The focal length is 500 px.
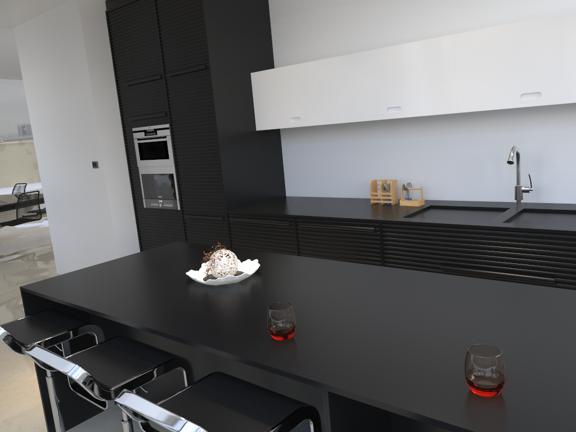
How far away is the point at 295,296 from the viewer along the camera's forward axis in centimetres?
202

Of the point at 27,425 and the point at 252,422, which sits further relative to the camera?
the point at 27,425

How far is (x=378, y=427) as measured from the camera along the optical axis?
60.9 inches

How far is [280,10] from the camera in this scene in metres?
4.57

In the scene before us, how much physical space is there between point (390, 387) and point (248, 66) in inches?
146

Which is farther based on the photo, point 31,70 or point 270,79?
point 31,70

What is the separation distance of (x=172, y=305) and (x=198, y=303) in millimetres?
107

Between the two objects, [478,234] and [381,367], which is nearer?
[381,367]

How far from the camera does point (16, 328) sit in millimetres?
2275

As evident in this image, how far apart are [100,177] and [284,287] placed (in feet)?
11.6

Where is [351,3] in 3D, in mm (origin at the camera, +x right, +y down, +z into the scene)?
(525, -1750, 4099)

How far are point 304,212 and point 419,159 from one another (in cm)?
102

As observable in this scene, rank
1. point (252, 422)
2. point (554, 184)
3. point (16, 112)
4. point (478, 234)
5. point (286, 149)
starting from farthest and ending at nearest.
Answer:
point (16, 112)
point (286, 149)
point (554, 184)
point (478, 234)
point (252, 422)

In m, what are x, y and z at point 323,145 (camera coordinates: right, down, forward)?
(0.33, -0.64, 4.55)

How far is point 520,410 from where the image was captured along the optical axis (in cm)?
113

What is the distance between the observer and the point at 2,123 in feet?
36.3

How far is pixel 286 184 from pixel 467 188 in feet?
5.87

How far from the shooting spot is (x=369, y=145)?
13.9 ft

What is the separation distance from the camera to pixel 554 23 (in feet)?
9.61

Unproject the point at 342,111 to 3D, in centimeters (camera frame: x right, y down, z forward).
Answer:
(43, -83, 396)

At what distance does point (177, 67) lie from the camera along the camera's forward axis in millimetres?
4410

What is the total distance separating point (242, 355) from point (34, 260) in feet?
21.3

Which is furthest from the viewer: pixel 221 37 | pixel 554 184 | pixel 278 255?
pixel 221 37
